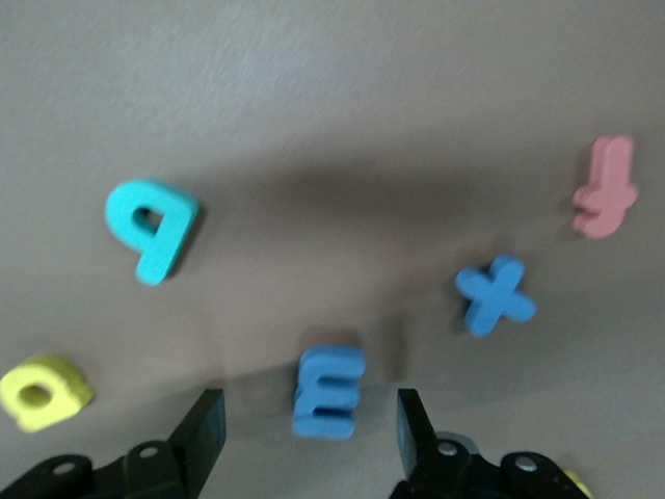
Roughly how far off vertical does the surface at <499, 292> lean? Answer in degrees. about 88°
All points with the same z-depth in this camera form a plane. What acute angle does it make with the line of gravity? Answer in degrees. about 74°
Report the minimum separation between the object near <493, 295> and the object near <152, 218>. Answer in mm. about 93 mm
